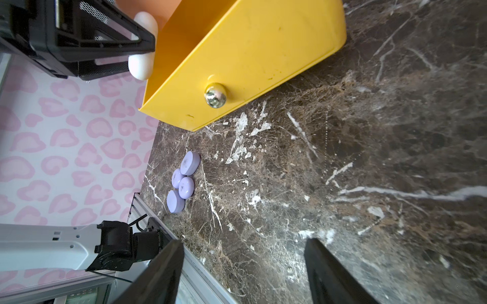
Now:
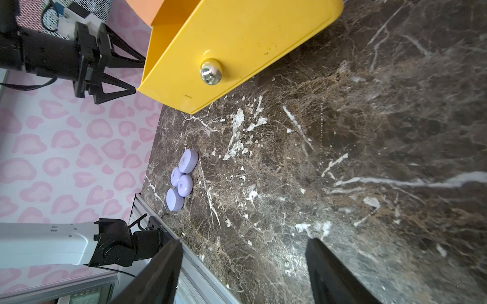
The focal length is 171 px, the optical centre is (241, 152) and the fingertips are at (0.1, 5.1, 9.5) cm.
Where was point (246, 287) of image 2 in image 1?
[248, 292]
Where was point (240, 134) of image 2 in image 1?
[243, 138]
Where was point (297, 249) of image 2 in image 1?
[300, 256]
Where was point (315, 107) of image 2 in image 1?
[320, 115]
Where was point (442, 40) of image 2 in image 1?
[448, 56]
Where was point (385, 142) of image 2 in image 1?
[389, 153]
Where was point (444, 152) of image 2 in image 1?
[448, 165]
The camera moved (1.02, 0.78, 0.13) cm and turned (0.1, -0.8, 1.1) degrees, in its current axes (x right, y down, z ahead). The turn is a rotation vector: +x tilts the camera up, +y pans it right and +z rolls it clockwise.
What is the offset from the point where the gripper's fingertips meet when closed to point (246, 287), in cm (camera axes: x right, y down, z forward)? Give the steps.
Match in image 1: (248, 292)
Lens distortion: small
With the camera's turn undone = (248, 292) rotated by (-0.1, 0.8, -1.1) degrees = (253, 292)
Disparity in x = 253 − 246 = 7 px, too small to triangulate
Depth by eye ≈ 25.6 cm
Right of the camera ≈ 0.7 cm
Down from the camera ≈ 18.9 cm
Offset = (right, down, depth) − fingertips = (0.7, 18.9, 25.6) − (0.1, 5.1, 9.5) = (0.6, 13.8, 16.1) cm
Is that point where the fingertips would close? no
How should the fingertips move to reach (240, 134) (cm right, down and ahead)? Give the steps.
Match in image 1: (243, 138)
Lens distortion: small
With the camera's turn undone = (243, 138) rotated by (-0.1, 0.8, -1.1) degrees = (245, 138)
Disparity in x = 245 − 240 = 5 px, too small to triangulate
Depth by eye ≈ 33.0 cm
Right of the camera ≈ -0.2 cm
Down from the camera ≈ -3.2 cm
Offset = (right, down, depth) − fingertips = (-0.2, -3.2, 33.0) − (0.1, 5.1, 9.5) = (-0.3, -8.3, 23.5) cm
Is that point where the fingertips would close? no
